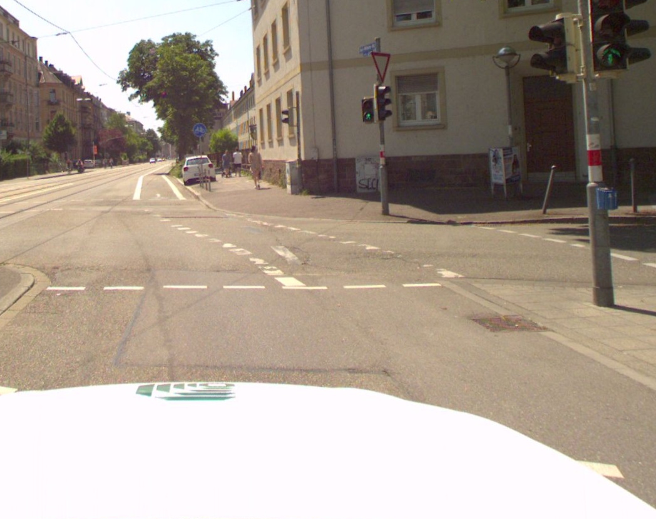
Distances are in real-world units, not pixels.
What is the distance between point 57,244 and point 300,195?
10.1 m

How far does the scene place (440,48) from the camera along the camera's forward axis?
18.5 metres

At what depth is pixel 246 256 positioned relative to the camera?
909cm

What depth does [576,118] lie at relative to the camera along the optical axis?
732 inches

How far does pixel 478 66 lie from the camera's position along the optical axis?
60.3 feet

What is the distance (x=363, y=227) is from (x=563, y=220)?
3.84 meters

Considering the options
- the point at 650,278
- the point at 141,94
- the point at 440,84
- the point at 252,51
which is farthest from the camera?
the point at 141,94

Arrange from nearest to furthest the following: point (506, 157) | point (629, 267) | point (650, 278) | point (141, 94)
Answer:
point (650, 278) < point (629, 267) < point (506, 157) < point (141, 94)

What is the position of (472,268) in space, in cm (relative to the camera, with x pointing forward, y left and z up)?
(858, -173, -7)

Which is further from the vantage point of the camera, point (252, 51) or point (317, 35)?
point (252, 51)

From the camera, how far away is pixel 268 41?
24.9m

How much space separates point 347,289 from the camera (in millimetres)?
7192

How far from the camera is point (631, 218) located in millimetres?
13134

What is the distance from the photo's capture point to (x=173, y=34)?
54687mm

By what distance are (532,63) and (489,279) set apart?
259 centimetres

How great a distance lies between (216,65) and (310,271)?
5271cm

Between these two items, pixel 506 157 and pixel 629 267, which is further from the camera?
pixel 506 157

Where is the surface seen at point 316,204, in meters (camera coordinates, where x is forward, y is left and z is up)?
(17.34, 0.42, 1.51)

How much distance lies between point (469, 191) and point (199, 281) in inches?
477

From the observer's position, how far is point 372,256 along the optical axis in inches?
370

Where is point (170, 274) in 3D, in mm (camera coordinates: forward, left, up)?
(7655, 2015, -226)

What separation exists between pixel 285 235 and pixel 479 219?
4.61 m

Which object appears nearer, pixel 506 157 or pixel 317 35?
pixel 506 157
